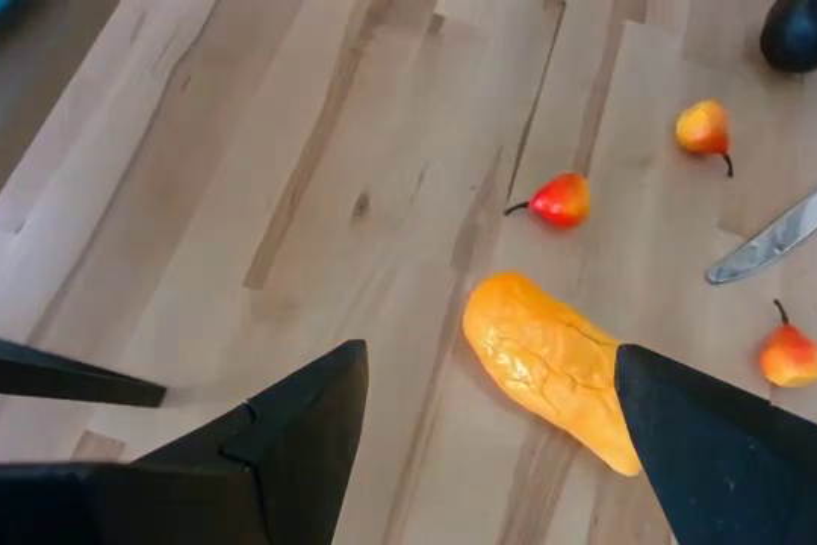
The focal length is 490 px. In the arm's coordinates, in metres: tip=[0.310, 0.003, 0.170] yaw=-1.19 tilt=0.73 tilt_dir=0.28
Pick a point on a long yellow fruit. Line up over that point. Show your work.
Long yellow fruit: pixel (543, 350)
Spot straight below the gripper: (442, 426)
Offset right in the picture ≈ 0.043 m
Offset up in the picture ≈ 0.030 m
Picture right, in the arm's axes = (cos(yaw), sin(yaw)) = (cos(-1.19), sin(-1.19)) = (0.372, -0.928)
Picture up, in the arm's axes = (-sin(yaw), cos(yaw)) = (0.928, 0.372)
Move = offset right * picture right + offset up * picture up = 0.043 * (0.372, -0.928) + 0.030 * (0.928, 0.372) = (0.044, -0.029) m
Goal = tip + move = (0.310, 0.003) + (0.044, -0.029) = (0.354, -0.026) m
Length of the move = sqrt(0.044^2 + (-0.029)^2) = 0.053 m
Already lined up (within 0.02 m)? 0.053 >= 0.02, so no
